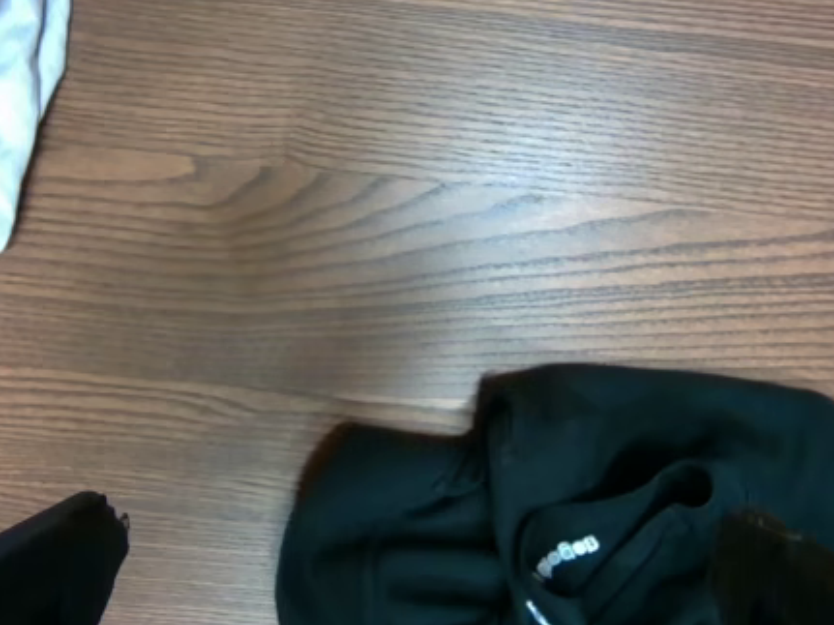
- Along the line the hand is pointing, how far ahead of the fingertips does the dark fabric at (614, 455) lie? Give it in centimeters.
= 20.0
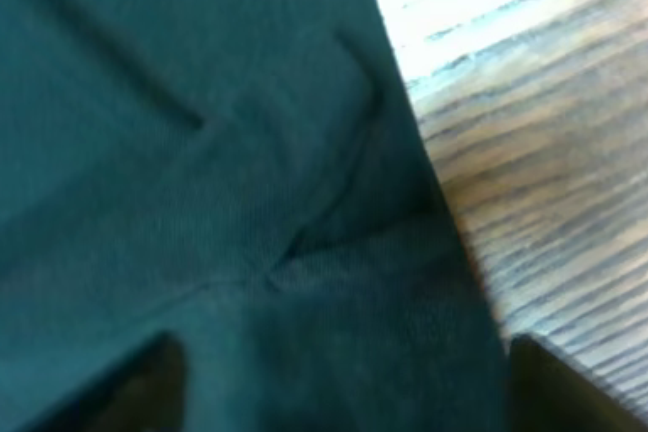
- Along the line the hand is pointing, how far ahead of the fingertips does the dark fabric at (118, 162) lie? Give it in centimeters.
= 6.6
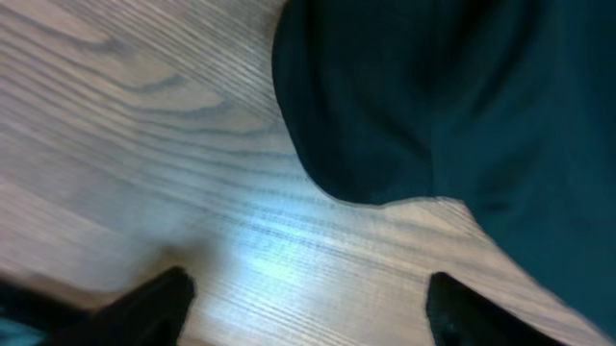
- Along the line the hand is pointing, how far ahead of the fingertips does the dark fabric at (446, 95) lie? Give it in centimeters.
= 10.7
